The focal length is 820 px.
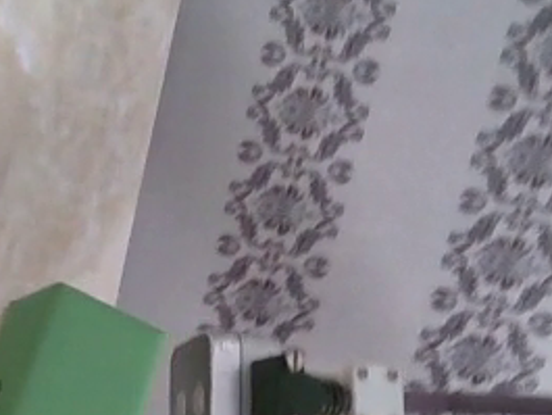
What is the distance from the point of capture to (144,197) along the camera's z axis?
20.34 inches

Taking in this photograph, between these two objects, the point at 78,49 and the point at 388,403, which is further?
the point at 78,49

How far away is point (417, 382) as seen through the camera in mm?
511

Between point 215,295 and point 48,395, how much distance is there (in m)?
0.416

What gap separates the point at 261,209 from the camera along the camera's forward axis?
51.3 cm

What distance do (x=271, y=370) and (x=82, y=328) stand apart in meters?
0.132

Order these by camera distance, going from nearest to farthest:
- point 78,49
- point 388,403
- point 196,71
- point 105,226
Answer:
point 388,403 → point 78,49 → point 105,226 → point 196,71

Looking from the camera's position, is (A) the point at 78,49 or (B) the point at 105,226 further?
(B) the point at 105,226

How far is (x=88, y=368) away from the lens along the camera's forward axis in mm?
107

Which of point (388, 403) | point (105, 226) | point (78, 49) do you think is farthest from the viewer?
point (105, 226)

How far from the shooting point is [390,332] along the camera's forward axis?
0.511 metres

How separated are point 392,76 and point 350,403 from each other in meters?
0.300

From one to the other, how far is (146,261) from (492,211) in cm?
20.7

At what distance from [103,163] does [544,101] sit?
26.1cm

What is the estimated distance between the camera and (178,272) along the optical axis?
1.700 ft

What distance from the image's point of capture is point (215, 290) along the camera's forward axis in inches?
20.39

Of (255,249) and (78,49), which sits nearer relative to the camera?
(78,49)

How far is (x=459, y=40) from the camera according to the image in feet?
1.633

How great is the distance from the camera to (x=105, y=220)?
0.391 metres

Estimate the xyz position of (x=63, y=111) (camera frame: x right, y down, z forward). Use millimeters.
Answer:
(-79, -36, 303)

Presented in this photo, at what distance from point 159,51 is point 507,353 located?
26.8 cm

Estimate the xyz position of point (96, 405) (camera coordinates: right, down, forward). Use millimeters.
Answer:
(-24, 27, 107)

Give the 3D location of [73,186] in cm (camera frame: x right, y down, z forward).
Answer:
(-8.3, -0.9, 33.3)
